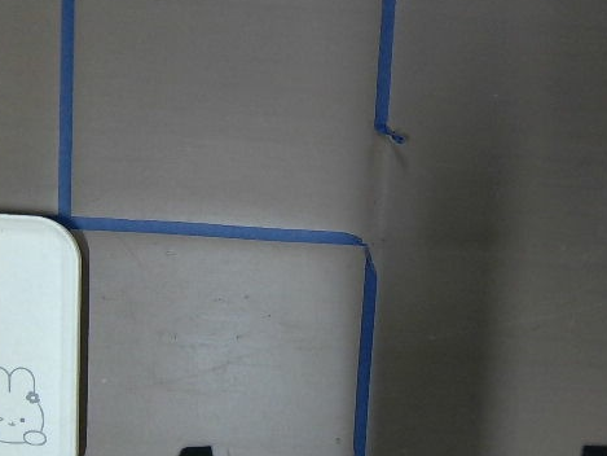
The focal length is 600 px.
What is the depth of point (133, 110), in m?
0.460
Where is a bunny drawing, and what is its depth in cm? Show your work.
Pixel: (9, 413)
Edge pixels: (8, 442), (13, 369)
Apparent span = √((13 - 8)² + (442 - 369)²) = 73 px
Actual span ≈ 6.0 cm
Depth = focal length · actual span / apparent span = 600 · 6.0 / 73 = 49.3 cm
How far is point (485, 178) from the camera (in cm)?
46.6
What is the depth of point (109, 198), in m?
0.467
